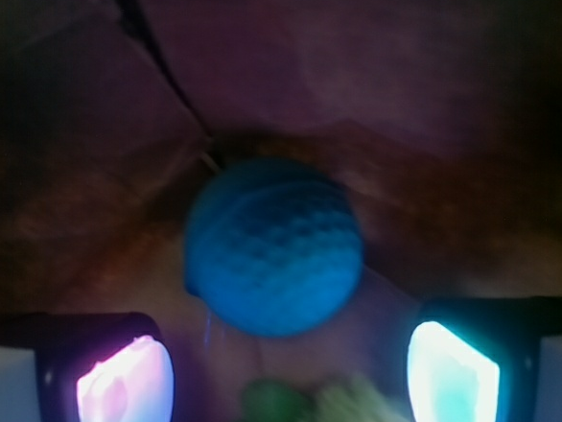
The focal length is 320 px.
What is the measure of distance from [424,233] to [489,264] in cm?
1.9

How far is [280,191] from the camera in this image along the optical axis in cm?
7.1

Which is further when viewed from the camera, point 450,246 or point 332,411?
point 450,246

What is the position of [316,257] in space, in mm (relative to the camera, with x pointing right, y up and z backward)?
(8, -10, -71)

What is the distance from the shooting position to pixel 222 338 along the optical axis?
88 millimetres

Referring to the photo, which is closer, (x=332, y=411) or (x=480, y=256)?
(x=332, y=411)

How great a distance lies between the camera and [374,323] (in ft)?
0.284

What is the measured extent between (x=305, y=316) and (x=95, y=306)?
0.064 metres

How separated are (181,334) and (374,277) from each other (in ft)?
0.192

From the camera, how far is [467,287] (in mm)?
89

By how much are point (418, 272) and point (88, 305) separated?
0.098 metres

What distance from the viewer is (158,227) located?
96 millimetres

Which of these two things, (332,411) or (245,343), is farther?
(245,343)

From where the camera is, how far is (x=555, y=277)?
7.9 centimetres

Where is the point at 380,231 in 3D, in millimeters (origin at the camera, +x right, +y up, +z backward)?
(29, -6, -94)

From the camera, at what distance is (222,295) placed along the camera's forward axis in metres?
0.070

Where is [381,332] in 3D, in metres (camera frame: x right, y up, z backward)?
(0.028, -0.033, -0.086)

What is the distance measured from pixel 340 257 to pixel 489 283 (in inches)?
1.88

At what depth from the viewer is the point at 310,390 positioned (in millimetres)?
81

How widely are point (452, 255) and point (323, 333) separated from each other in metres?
0.043

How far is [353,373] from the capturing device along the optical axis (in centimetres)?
8.2
